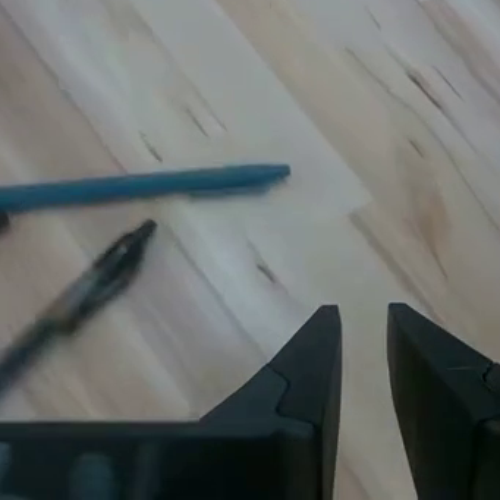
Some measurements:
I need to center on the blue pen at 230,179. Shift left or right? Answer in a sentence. To line up with the blue pen at 230,179, the gripper must shift left.
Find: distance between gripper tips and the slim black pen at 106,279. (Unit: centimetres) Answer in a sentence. Right now, the slim black pen at 106,279 is 12.6 centimetres from the gripper tips.
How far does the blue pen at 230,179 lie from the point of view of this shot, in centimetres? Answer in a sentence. The camera is separated from the blue pen at 230,179 by 22.1 centimetres.
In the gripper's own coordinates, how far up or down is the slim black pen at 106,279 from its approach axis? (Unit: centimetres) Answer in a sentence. The gripper's vertical error to the slim black pen at 106,279, expressed in its own frame, is 2.7 centimetres down.
